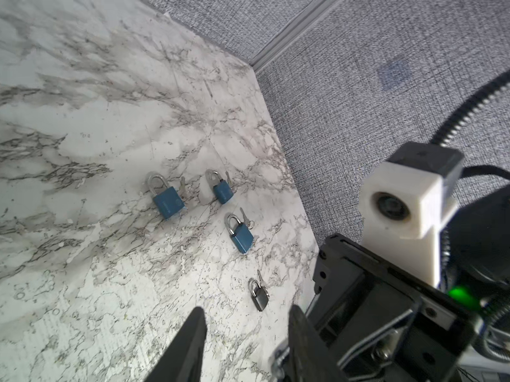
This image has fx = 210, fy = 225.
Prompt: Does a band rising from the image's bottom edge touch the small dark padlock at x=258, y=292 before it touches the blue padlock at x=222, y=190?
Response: Yes.

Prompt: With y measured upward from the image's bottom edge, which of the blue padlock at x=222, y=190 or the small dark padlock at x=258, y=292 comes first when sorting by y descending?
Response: The blue padlock.

